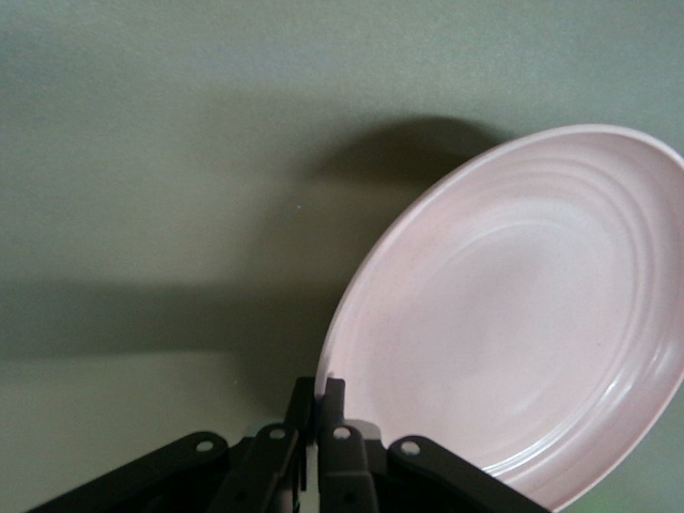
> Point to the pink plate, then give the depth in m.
(524,322), 0.197 meters
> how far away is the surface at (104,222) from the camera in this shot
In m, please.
It's 0.163 meters away.
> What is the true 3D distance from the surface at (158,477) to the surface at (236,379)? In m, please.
Roughly 0.111 meters.
